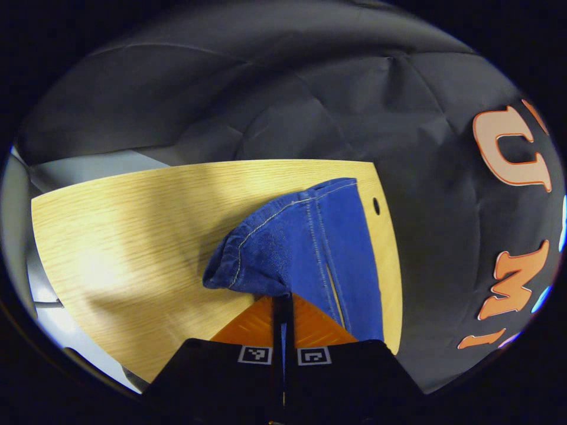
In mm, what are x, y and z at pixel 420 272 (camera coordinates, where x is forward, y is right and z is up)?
(608, 583, -285)

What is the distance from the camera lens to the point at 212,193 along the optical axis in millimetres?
171

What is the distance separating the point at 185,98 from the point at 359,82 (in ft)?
1.873

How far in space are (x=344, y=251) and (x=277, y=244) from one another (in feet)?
0.559

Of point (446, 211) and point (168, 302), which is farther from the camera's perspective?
point (446, 211)

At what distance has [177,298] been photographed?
4.79 inches

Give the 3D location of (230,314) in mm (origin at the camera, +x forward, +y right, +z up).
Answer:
(148, -50, -109)

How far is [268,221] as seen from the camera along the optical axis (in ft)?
0.652

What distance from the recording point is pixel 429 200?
53.8cm

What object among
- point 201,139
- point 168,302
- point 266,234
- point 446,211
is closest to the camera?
point 168,302

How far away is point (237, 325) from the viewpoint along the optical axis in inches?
3.38

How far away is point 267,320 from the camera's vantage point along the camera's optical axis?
93 mm

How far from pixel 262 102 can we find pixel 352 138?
369 millimetres

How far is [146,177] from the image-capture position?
126 mm

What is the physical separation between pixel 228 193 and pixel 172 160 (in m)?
0.813

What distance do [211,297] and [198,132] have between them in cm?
77.6

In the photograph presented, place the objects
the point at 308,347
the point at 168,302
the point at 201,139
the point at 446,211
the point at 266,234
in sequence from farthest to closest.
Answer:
1. the point at 201,139
2. the point at 446,211
3. the point at 266,234
4. the point at 168,302
5. the point at 308,347

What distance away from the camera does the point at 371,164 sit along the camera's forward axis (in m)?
0.647

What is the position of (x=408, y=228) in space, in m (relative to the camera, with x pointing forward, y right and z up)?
(0.631, 0.496, -0.068)

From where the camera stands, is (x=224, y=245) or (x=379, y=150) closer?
(x=224, y=245)

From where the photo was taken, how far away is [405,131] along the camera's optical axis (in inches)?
20.40

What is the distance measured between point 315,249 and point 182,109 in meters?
0.627

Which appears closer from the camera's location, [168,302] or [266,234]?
[168,302]
